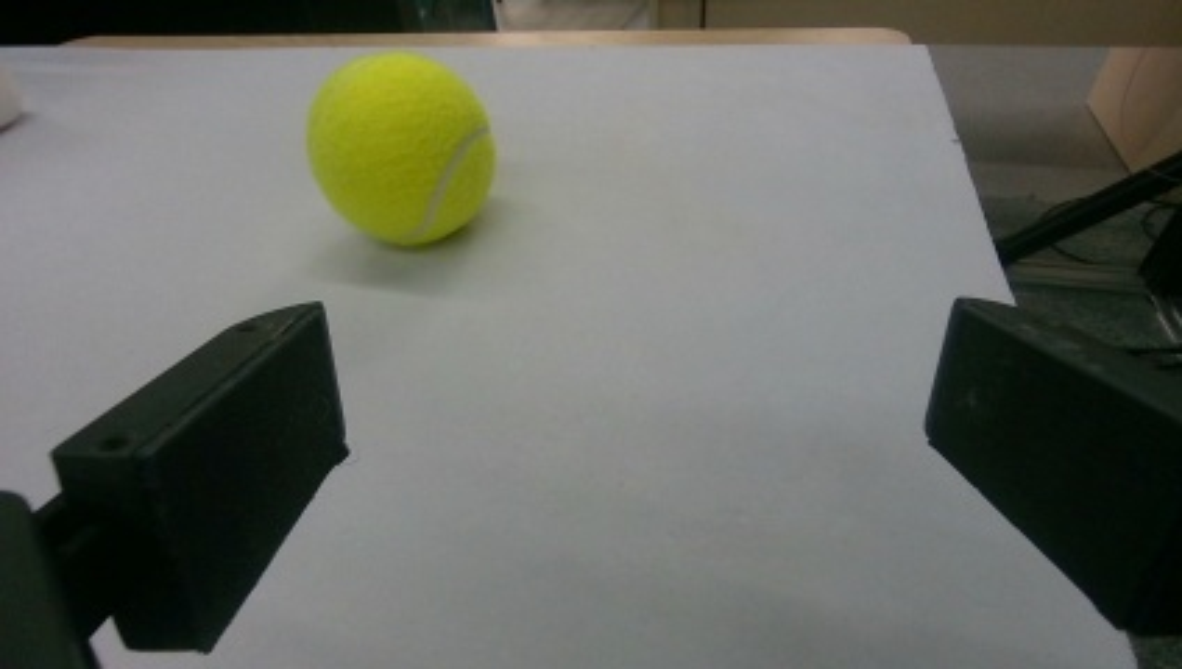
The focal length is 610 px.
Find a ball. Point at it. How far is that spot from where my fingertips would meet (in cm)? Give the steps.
Where the fingertips would meet: at (638, 369), depth ≈ 11.2 cm
Ball: at (402, 149), depth ≈ 19.5 cm
Ahead = object depth − fingertip depth = 19.5 − 11.2 = 8.3 cm
Right of the fingertips ≈ -6.9 cm
Down from the fingertips ≈ -6.6 cm
Distance = √(ahead² + right² + down²) = √(8.3² + (-6.9)² + (-6.6)²) = 12.7 cm
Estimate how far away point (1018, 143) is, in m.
1.35
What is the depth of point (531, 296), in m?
0.21
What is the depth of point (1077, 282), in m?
1.01
